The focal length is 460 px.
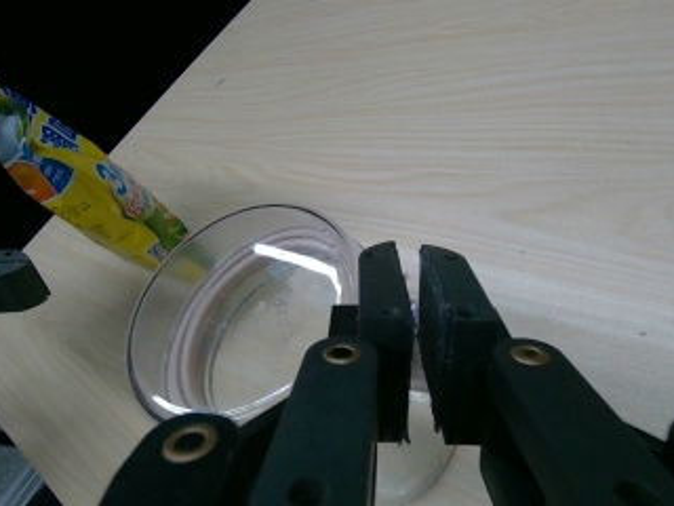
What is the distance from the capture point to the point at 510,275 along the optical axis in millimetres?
221

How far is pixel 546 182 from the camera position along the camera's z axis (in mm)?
243

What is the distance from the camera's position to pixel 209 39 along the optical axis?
72.6 cm

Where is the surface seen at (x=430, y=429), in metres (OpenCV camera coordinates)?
(0.041, 0.076, 0.195)

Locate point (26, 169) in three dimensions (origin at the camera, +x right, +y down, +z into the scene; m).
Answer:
(-0.167, -0.045, 0.257)

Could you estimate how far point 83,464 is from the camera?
11.23 inches

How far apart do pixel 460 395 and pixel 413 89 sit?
0.32 metres

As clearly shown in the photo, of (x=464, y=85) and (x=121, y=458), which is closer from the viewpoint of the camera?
(x=121, y=458)

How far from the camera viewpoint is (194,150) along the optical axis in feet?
1.52

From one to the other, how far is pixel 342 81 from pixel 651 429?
349 millimetres

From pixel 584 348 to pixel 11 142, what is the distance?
29.8cm

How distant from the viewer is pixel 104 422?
297 mm

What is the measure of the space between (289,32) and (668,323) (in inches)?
19.25

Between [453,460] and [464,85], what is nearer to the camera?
[453,460]

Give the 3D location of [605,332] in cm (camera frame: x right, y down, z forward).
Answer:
(11.3, 3.3, 18.5)

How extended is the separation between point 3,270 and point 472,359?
0.21 metres

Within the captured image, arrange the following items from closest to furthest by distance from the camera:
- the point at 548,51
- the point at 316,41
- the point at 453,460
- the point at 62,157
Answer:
the point at 453,460 < the point at 62,157 < the point at 548,51 < the point at 316,41

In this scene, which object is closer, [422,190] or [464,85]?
[422,190]

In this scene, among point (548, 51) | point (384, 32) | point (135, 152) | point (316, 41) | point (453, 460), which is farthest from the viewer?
point (135, 152)

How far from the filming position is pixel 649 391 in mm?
165

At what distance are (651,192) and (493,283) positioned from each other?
0.09m

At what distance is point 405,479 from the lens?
19.0 centimetres

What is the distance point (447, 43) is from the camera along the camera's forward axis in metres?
0.37
